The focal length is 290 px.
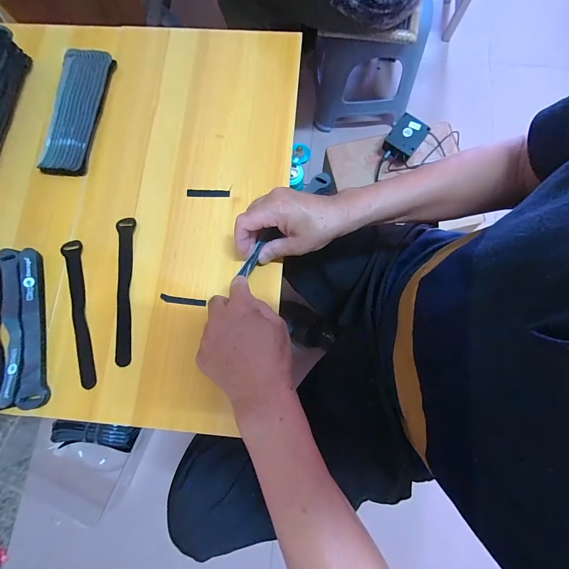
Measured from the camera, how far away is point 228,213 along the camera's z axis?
40.2 cm

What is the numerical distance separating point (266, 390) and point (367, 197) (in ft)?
0.776

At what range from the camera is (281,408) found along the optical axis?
24.6 cm

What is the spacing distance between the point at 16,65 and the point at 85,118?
0.154 metres

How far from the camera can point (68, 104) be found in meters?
0.422

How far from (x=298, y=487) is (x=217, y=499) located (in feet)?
0.570

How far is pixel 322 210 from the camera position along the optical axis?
1.070 ft

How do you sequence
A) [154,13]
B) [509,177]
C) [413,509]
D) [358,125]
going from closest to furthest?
[509,177] < [413,509] < [154,13] < [358,125]

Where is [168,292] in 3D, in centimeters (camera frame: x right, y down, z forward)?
(-15.5, 1.1, 38.3)

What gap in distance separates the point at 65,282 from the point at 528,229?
51.9 centimetres

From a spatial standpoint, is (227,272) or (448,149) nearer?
(227,272)

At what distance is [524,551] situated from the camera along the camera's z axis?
19.5cm

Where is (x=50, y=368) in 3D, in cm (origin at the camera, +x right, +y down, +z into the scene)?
(-29.2, 10.5, 36.0)

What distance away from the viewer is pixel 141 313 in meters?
0.379

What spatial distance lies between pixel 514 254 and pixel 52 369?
512 mm

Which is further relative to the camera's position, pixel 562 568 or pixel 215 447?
pixel 215 447

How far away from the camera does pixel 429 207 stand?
1.122 ft

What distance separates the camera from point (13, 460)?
0.797 meters

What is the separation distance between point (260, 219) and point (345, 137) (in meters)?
0.856

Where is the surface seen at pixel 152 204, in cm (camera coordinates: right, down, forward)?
(-18.9, -11.5, 41.1)

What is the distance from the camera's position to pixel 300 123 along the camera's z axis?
0.957 m

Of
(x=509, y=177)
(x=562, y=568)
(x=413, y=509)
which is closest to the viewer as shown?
(x=562, y=568)

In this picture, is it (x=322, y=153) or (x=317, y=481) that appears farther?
(x=322, y=153)
